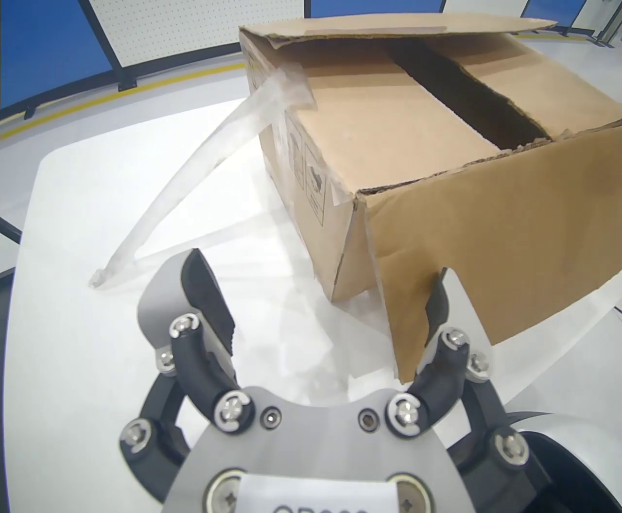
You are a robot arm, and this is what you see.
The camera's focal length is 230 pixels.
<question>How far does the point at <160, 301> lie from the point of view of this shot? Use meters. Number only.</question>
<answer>0.085</answer>
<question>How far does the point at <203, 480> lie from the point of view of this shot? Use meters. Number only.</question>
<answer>0.052</answer>
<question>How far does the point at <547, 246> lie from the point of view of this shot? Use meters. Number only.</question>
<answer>0.146</answer>
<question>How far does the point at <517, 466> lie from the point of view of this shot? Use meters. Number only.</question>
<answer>0.056</answer>
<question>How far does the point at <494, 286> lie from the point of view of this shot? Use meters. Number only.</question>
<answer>0.142</answer>
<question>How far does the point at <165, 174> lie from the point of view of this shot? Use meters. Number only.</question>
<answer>0.341</answer>
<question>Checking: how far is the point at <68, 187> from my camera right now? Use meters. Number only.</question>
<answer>0.326</answer>
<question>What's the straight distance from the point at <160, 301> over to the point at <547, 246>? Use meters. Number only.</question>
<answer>0.223</answer>
